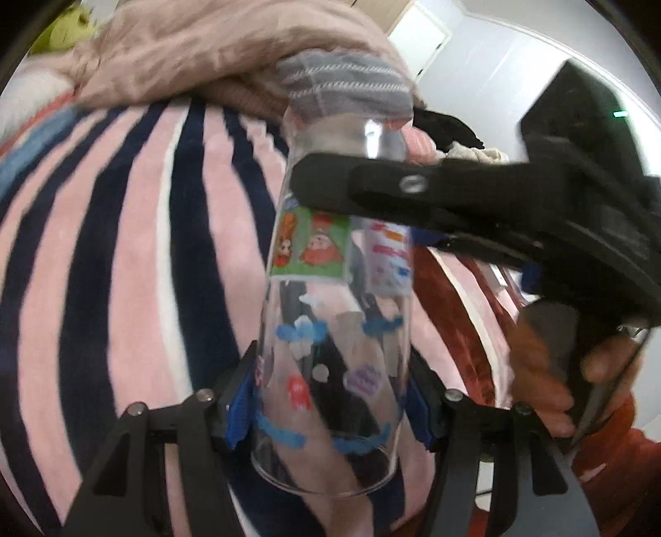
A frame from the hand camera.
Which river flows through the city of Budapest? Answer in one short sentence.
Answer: The Danube flows through Budapest.
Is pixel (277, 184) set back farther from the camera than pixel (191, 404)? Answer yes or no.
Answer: yes
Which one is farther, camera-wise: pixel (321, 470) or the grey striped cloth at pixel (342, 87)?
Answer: the grey striped cloth at pixel (342, 87)
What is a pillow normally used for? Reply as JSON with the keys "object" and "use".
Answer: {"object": "pillow", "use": "supporting the head while resting or sleeping"}
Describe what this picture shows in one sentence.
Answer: A black gripper holds a clear cylindrical container decorated with colourful stickers above a bed with striped bedding, while a person's hand is visible on the right.
